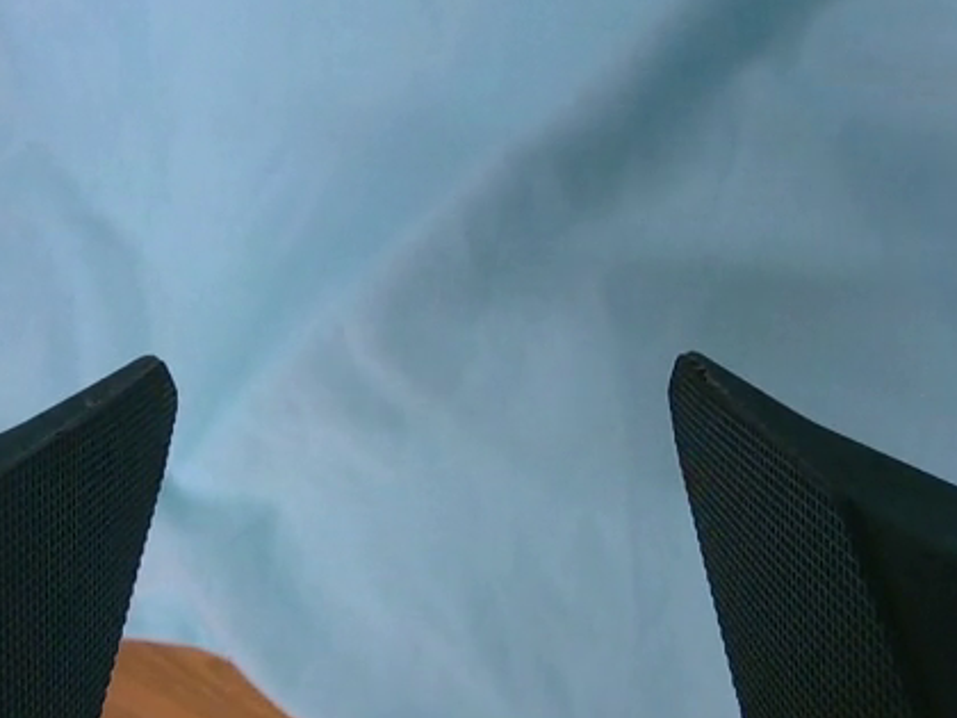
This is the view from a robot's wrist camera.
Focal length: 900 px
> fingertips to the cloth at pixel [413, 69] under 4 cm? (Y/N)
N
